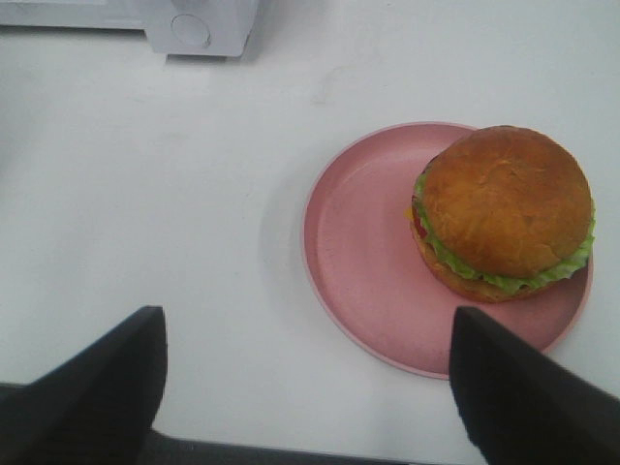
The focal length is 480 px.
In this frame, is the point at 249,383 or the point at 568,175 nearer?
the point at 568,175

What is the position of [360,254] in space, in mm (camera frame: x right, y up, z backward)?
(40, -31, -380)

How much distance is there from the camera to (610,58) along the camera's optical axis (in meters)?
0.487

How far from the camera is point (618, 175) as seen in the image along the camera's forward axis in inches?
16.33

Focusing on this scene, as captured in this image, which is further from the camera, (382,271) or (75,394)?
(382,271)

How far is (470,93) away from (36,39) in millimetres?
463

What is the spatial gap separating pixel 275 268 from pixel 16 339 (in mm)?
197

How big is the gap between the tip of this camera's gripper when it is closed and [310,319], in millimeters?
242

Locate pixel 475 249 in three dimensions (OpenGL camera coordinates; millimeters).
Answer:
(102, -22, -301)

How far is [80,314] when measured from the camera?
370 millimetres

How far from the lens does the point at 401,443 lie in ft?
1.028

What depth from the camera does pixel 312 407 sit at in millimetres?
327

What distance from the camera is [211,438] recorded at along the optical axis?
12.64 inches

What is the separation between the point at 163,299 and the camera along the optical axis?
373 mm

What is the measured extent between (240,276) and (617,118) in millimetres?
368

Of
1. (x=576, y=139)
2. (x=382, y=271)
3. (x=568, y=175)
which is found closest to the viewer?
(x=568, y=175)

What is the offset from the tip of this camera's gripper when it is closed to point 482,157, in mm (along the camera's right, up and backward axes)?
(108, 67, -184)

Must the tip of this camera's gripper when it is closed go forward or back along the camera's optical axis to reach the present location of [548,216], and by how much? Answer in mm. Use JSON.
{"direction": "forward", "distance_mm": 167}

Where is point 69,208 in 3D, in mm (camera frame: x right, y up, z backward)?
(-207, 5, -420)

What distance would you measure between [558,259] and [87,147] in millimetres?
401

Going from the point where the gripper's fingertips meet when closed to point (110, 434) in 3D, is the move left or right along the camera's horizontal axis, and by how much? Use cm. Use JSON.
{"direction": "left", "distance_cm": 3.6}

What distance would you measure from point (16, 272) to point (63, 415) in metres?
0.377

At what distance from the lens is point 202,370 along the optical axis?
13.52 inches

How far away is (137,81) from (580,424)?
0.504m

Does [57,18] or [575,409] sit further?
[57,18]

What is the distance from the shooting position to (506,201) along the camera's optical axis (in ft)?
0.950

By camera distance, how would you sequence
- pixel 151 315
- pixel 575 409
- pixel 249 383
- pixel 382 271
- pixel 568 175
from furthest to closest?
pixel 382 271 → pixel 249 383 → pixel 568 175 → pixel 151 315 → pixel 575 409
